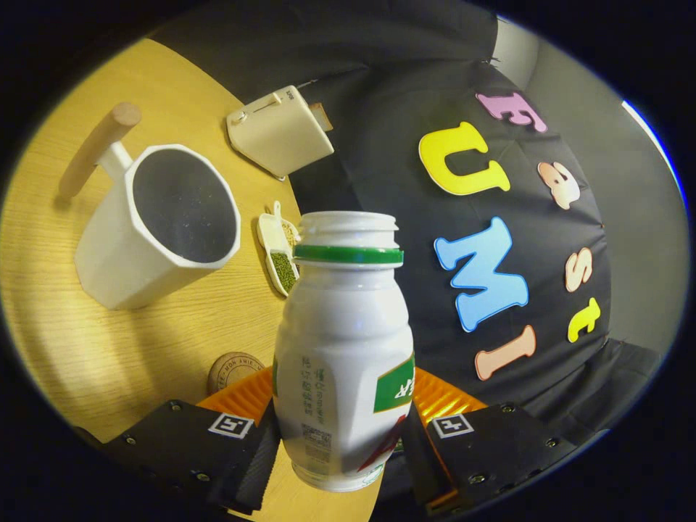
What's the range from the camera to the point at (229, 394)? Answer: 8.6 centimeters
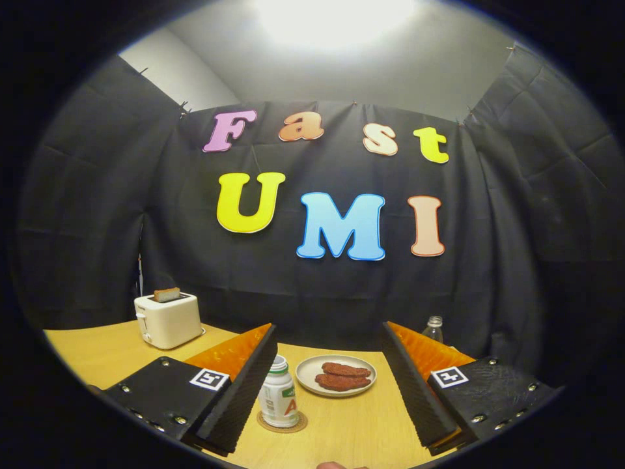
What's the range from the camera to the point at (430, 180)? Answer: 84.2 centimeters
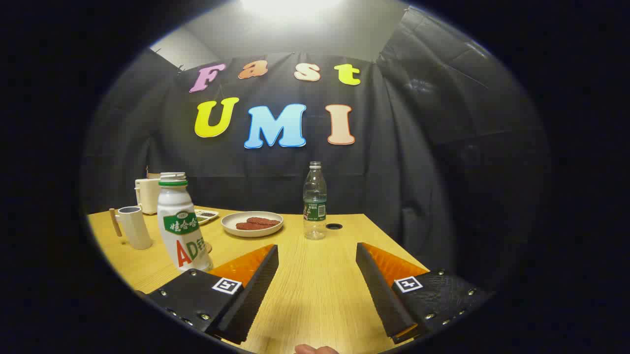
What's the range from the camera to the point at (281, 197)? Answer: 84.3 centimeters
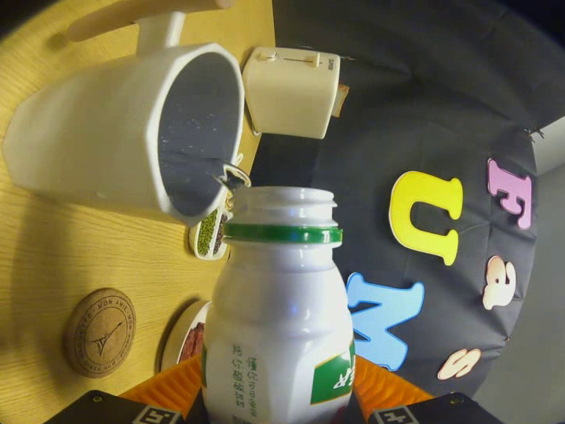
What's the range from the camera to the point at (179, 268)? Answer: 30.4 centimeters
